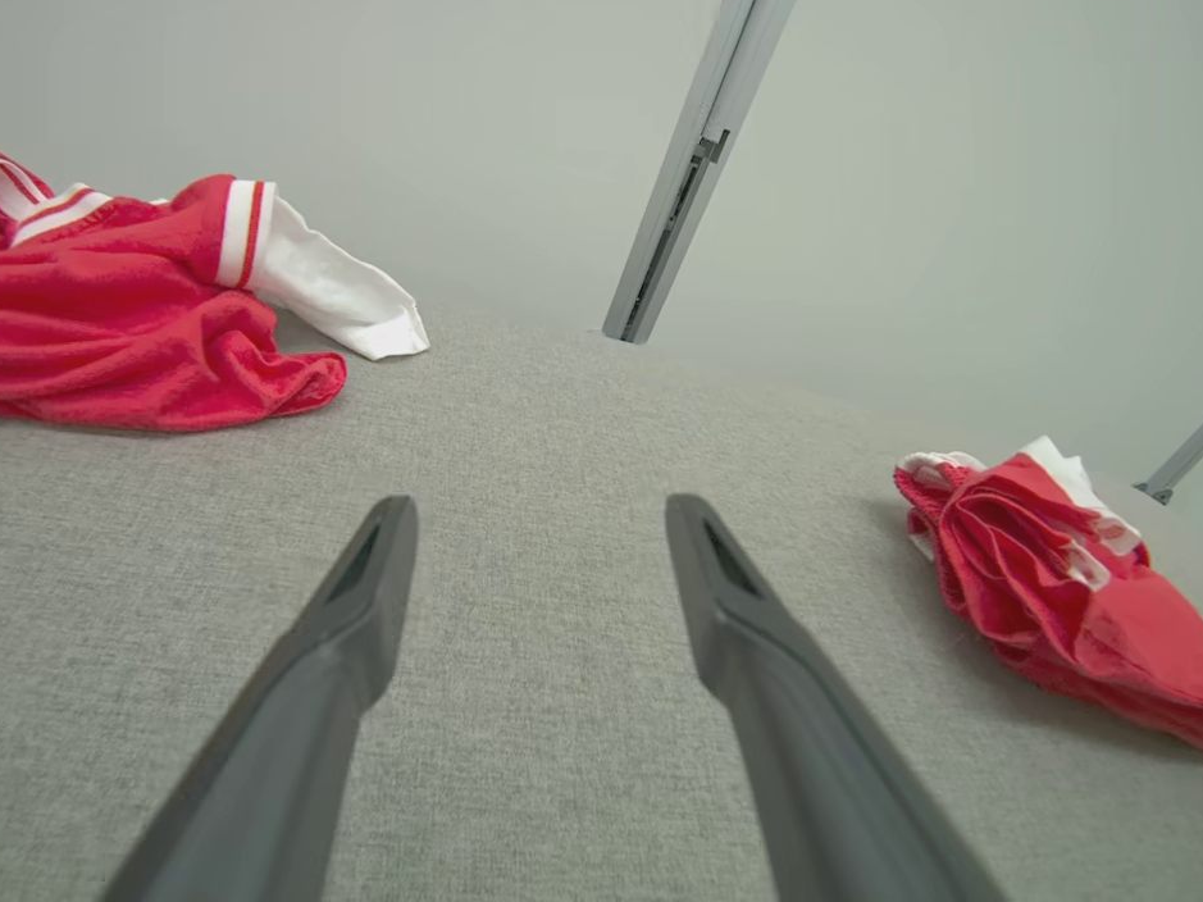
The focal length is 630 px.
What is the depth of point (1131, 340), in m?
0.917
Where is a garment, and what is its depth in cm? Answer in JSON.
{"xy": [1048, 577], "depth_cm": 24.5}
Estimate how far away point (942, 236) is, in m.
0.802
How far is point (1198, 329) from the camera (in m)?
0.914
